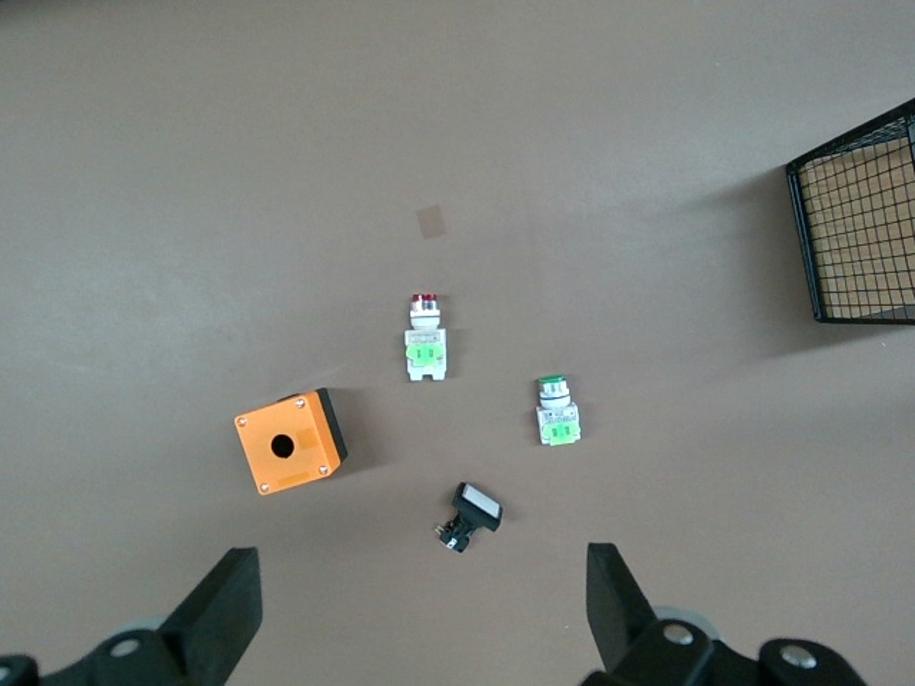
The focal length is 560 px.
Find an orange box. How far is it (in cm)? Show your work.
Location: (293, 446)
Opposite edges: (279, 401), (306, 482)
Apparent size = sqrt((306 - 279)**2 + (482 - 401)**2) = 85 px
True size ~ 7.8 cm
Distance = focal length * true size / apparent size = 560 * 7.8 / 85 = 51.4 cm
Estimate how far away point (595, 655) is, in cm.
56.7
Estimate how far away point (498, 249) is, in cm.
54.1
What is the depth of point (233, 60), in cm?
53.9
